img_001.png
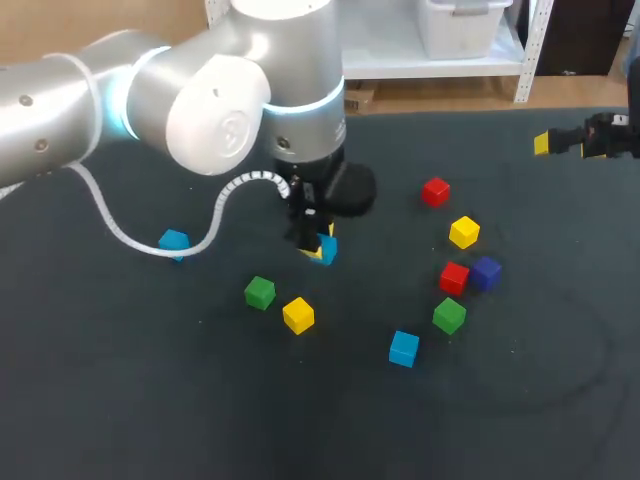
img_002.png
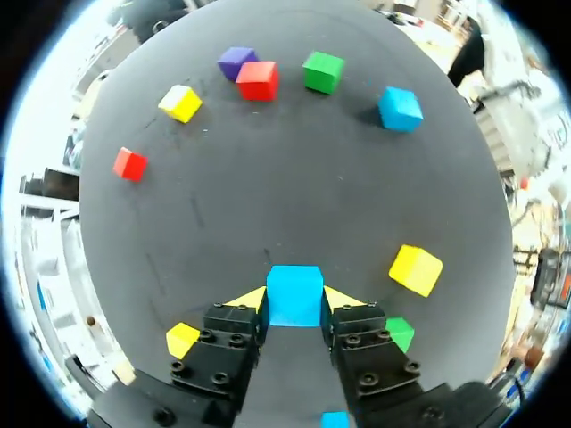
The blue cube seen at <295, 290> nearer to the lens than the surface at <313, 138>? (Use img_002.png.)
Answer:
yes
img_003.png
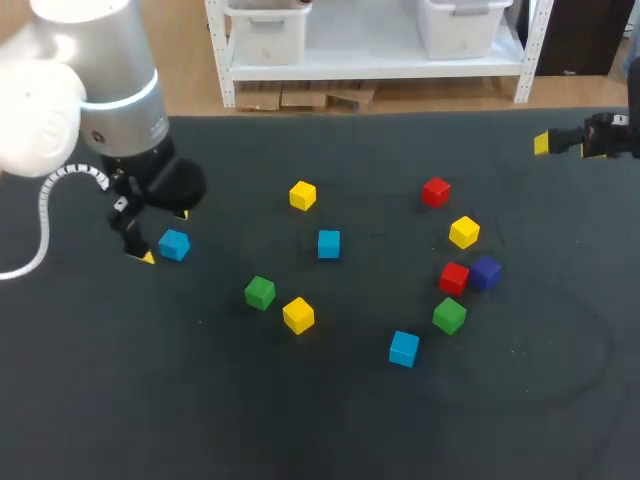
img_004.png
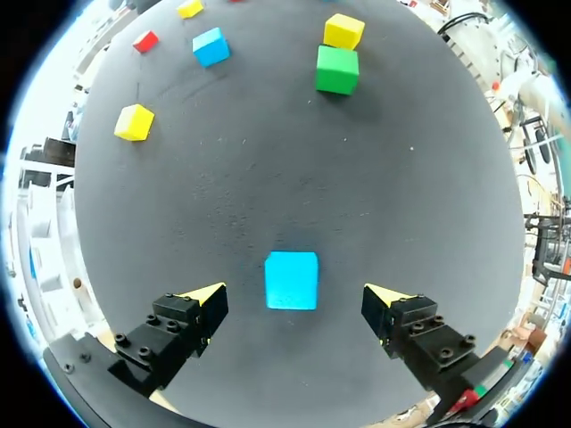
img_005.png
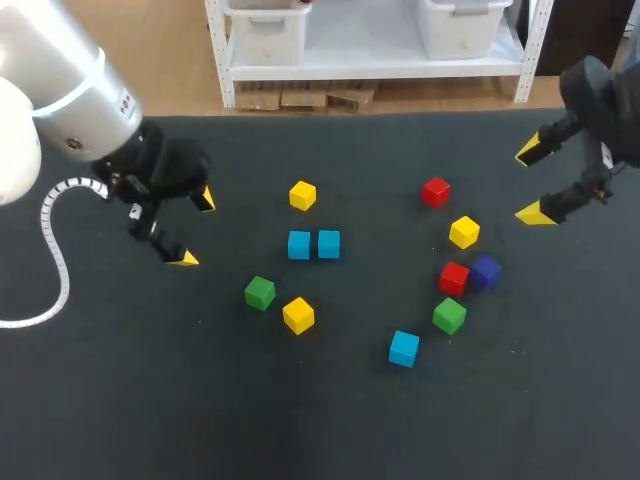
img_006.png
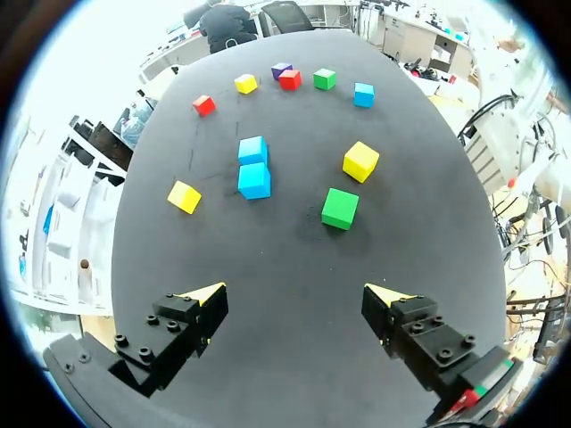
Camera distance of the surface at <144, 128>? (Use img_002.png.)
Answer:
Roughly 6.7 inches from the viewpoint.
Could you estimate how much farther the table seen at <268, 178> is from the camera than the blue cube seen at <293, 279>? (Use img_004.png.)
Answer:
Depth difference is 1.1 inches.
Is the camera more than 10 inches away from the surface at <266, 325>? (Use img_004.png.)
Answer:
no
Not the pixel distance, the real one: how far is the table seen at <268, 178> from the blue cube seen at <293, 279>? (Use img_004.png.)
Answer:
Straight line: 2.8 inches.
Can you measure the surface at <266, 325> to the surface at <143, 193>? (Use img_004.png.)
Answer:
It's about 6.5 inches.
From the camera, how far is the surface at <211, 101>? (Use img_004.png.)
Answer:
It's roughly 5.2 inches from the lens.
